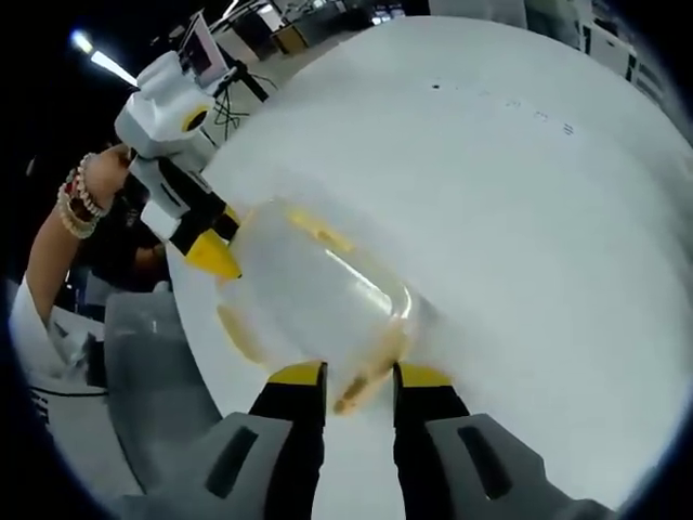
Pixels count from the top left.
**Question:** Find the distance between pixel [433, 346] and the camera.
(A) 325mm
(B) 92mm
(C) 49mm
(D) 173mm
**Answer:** D

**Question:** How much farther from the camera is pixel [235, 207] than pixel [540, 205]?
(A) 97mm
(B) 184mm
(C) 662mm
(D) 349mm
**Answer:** B

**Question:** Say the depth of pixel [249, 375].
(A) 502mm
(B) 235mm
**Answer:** B

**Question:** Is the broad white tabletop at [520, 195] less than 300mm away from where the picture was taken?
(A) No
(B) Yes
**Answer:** B

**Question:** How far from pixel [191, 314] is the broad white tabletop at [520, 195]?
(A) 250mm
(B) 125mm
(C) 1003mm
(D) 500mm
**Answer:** D

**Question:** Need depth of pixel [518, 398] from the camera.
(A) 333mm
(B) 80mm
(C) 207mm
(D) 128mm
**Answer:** D

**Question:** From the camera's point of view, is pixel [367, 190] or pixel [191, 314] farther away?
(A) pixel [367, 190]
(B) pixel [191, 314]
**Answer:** B

